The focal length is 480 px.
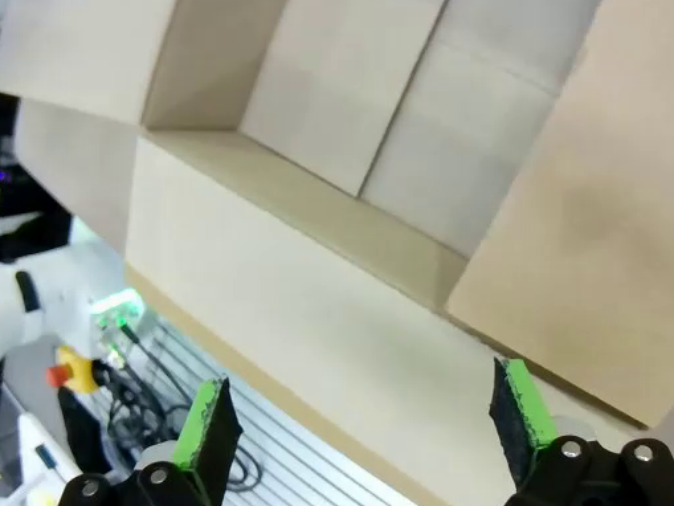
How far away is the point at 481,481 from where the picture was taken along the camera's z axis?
0.224 meters

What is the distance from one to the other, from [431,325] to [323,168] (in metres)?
0.170

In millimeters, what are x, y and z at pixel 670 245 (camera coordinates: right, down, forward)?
(138, -4, 167)

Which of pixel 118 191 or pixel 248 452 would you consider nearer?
pixel 118 191

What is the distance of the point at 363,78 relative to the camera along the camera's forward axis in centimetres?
32.6

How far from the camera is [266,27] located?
0.341 metres

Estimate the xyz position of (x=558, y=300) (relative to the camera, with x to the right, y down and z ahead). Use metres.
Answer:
(0.096, 0.020, 0.194)

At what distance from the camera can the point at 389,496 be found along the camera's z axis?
55.1cm

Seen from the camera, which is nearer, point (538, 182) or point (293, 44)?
point (538, 182)

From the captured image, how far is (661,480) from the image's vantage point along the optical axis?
0.077m

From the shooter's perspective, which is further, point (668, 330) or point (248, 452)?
point (248, 452)

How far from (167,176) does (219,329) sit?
0.101 m

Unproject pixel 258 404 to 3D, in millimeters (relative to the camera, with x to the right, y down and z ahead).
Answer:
(-103, 199, 610)

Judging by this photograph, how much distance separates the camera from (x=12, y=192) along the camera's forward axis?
4.994 ft

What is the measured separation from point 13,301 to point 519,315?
550mm

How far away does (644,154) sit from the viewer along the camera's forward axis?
167 millimetres

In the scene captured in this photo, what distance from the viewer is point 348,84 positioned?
0.332 metres

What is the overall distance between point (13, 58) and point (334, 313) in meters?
0.282

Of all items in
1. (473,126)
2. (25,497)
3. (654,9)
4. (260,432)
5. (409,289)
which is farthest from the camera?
(25,497)

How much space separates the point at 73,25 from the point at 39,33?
0.093 ft

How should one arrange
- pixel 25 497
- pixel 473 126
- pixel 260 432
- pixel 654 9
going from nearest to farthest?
1. pixel 654 9
2. pixel 473 126
3. pixel 260 432
4. pixel 25 497

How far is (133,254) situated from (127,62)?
0.430 feet

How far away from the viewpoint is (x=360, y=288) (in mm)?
237
